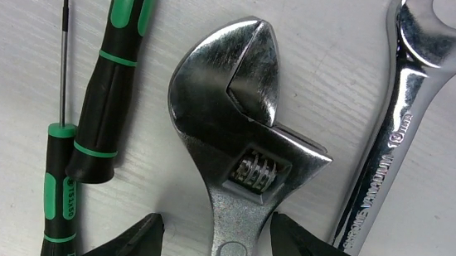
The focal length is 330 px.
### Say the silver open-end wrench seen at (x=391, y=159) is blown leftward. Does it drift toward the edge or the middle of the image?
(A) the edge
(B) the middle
(B)

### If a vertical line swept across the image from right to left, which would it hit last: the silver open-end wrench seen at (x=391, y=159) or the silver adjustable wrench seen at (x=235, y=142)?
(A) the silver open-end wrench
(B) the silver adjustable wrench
(B)

